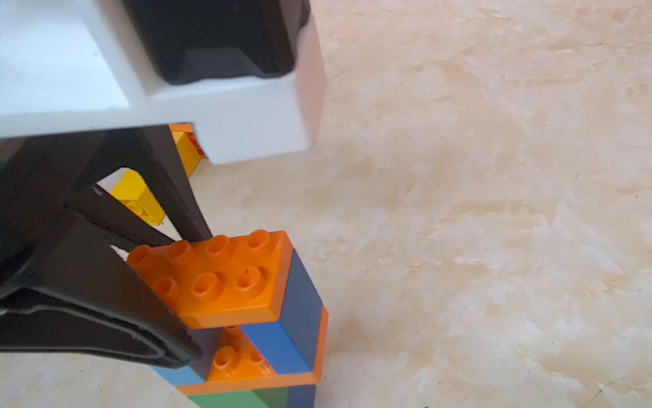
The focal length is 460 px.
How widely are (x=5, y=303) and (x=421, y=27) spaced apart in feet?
1.531

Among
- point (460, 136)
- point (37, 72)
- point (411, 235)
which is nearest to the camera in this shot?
point (37, 72)

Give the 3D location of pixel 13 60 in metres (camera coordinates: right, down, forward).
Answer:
(-0.064, -0.028, 0.109)

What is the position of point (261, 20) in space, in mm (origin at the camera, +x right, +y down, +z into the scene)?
(-11, -31, 86)

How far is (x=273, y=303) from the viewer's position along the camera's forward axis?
0.543 ft

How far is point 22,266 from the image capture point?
0.409 ft

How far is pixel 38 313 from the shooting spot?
16.0 cm

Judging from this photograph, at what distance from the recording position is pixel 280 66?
0.091m

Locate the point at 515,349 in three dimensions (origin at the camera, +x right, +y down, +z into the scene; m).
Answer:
(0.113, 0.079, 0.256)

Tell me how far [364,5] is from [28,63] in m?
0.521

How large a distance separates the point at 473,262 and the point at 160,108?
9.71 inches

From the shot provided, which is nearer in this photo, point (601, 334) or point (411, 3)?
point (601, 334)

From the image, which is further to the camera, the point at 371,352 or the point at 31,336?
the point at 371,352

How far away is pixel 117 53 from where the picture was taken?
0.095m

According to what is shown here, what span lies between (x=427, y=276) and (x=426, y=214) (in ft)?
0.167

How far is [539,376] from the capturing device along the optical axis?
24.2 centimetres

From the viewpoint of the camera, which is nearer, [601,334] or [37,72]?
[37,72]

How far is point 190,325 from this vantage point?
17.3cm

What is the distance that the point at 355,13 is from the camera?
1.859 feet

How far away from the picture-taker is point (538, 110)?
0.369m

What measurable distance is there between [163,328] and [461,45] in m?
0.407

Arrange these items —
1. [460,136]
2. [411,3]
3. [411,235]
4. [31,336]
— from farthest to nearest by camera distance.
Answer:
[411,3] > [460,136] > [411,235] > [31,336]

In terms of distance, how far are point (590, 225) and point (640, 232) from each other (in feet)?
0.101
